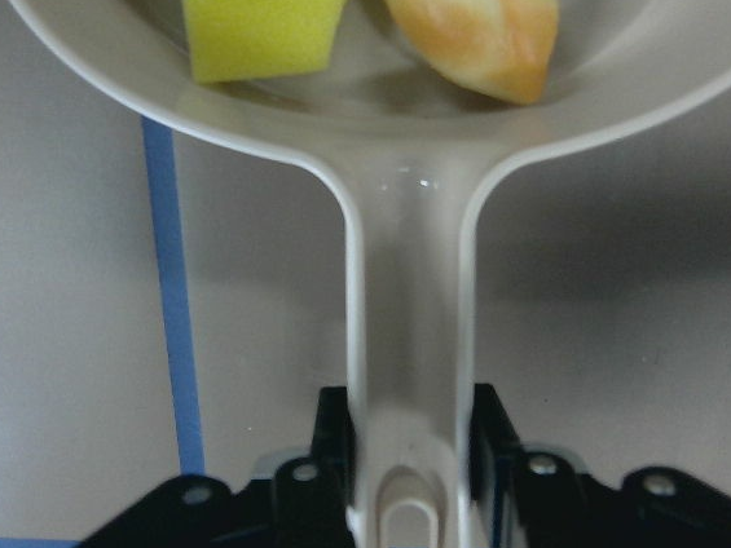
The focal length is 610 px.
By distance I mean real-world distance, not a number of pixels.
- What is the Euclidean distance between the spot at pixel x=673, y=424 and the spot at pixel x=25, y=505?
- 246 millimeters.
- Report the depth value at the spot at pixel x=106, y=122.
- 192 millimeters.
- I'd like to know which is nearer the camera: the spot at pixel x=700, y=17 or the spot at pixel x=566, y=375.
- The spot at pixel x=700, y=17.
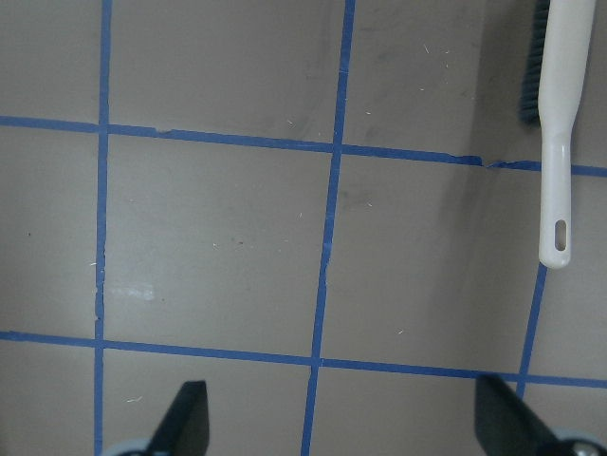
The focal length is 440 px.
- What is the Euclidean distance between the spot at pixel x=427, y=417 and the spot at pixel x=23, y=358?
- 473 millimeters.
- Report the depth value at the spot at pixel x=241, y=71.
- 448 millimeters.
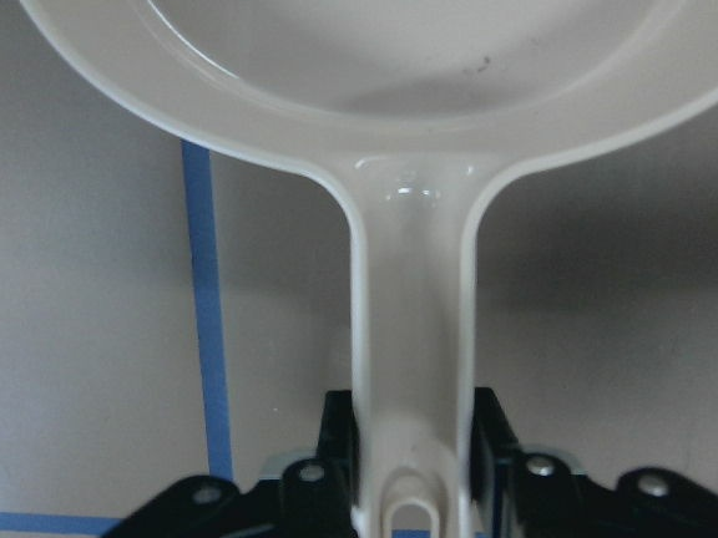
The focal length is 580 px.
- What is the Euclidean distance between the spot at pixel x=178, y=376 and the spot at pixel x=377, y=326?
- 107 millimeters.
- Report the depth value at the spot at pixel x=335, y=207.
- 206 millimeters.
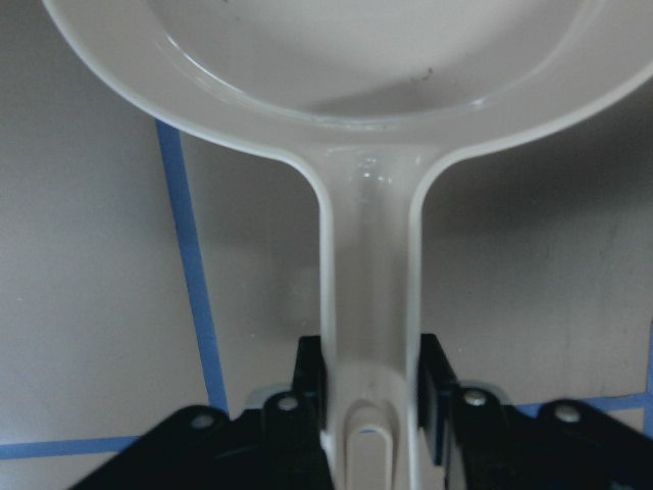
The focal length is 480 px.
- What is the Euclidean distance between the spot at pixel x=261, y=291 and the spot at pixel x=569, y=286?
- 151 millimeters.
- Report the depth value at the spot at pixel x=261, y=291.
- 233 millimeters.
